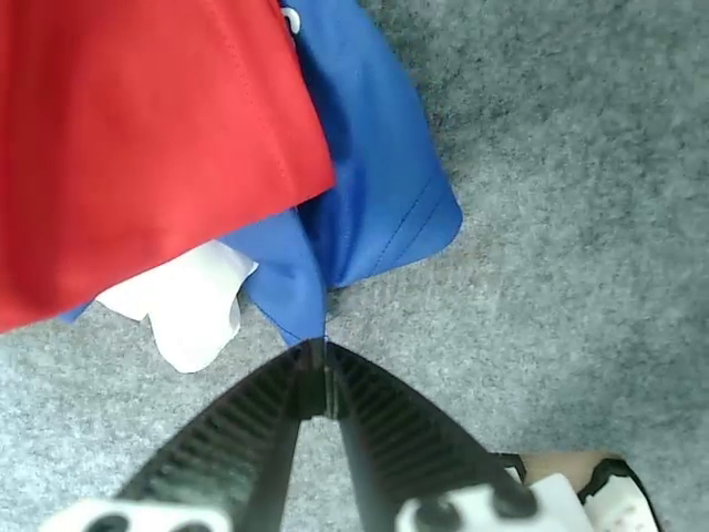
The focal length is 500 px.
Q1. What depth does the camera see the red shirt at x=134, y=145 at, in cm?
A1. about 12.7 centimetres

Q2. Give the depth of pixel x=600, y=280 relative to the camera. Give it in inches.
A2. about 8.4 inches

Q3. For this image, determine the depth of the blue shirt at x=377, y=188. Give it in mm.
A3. about 169 millimetres

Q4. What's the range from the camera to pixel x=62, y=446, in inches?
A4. about 9.9 inches

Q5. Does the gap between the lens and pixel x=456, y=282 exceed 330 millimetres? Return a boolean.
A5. false

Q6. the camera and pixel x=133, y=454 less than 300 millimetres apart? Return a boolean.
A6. true

